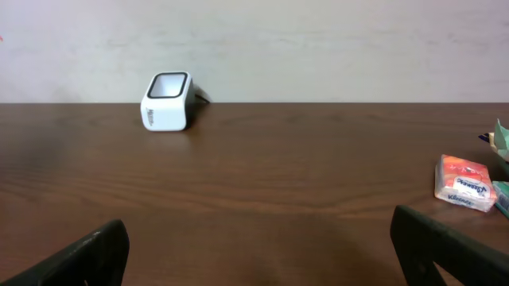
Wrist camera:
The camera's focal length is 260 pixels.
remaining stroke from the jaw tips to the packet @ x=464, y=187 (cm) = 19
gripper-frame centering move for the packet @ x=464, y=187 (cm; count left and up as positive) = [-25, -11]
